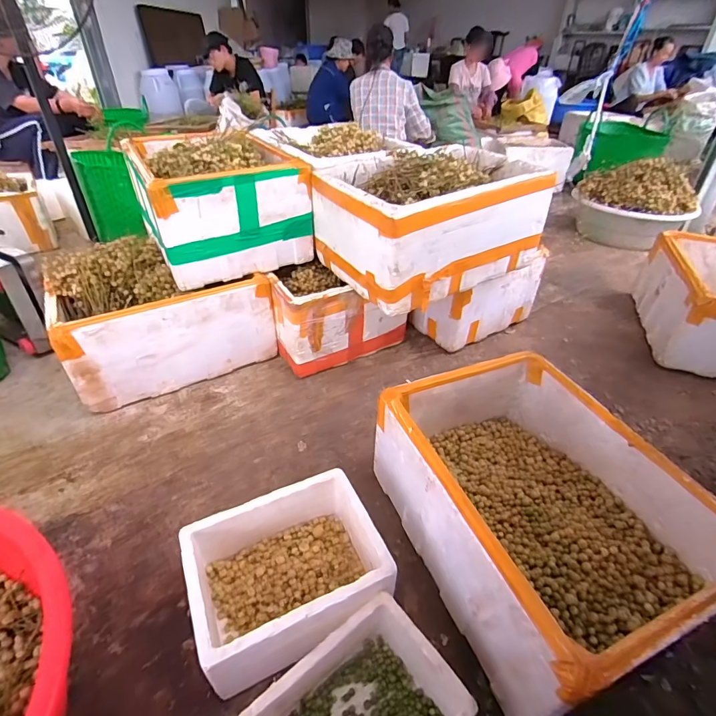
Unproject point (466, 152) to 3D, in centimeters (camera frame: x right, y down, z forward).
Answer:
(35.1, -66.4, 134.1)

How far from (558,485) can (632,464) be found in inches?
5.91

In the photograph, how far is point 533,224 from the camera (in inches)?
47.32

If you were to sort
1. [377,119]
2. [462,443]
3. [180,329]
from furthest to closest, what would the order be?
[377,119] → [180,329] → [462,443]

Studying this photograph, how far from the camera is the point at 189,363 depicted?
1.23m

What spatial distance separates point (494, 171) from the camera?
130.0cm

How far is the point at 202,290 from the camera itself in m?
1.21

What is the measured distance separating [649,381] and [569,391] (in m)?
0.70

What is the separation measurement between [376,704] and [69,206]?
2548 millimetres

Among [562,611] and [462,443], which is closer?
[562,611]

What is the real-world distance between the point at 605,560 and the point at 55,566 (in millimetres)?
920

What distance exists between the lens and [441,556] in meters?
0.79

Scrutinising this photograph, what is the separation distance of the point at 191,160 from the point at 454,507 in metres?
1.10

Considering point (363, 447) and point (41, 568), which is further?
point (363, 447)

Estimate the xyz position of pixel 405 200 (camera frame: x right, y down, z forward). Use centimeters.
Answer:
(12.3, -41.1, 107.9)

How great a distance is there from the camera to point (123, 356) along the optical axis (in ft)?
3.65

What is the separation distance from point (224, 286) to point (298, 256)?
24.5cm

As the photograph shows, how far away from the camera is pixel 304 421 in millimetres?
1204

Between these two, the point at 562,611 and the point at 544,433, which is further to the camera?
the point at 544,433

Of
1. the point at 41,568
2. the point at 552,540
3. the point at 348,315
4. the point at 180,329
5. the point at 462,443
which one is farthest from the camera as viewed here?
the point at 348,315

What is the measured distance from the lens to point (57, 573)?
2.094 feet

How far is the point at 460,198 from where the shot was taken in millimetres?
993

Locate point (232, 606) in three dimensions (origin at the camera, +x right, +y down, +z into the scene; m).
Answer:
(-0.242, 0.477, 0.795)
